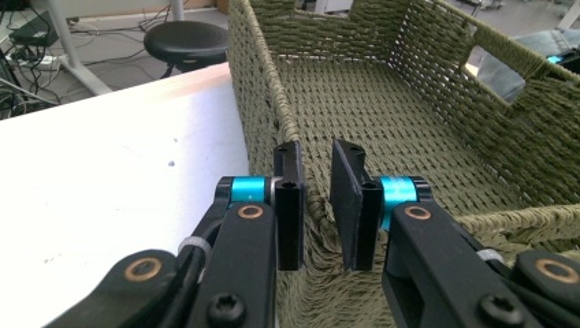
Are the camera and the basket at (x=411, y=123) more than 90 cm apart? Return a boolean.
False
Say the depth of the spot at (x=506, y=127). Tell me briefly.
29.3 cm.
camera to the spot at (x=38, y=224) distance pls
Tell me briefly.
20.6 cm.
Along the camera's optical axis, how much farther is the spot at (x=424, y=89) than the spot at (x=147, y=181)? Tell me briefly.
Roughly 15.1 cm.
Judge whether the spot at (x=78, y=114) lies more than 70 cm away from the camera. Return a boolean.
False
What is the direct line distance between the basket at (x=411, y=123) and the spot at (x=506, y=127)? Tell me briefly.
Straight line: 9.7 cm.
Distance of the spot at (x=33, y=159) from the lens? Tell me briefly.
Roughly 24.6 cm.
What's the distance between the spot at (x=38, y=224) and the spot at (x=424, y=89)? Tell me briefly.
Best guess: 43.0 cm.
